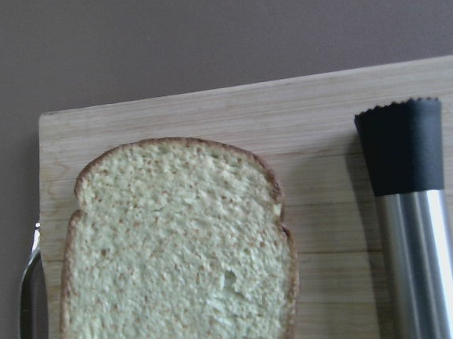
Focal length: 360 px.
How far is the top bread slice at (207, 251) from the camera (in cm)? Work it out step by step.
Real size ≈ 10.8 cm
Edge pixels: (65, 251), (294, 251)
Size in pixels = 294 - 65 = 229 px
Depth = focal length * real size / size in pixels = 360 * 10.8 / 229 = 17.0 cm
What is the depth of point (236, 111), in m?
0.184
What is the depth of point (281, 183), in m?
0.175
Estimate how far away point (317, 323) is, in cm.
16.4
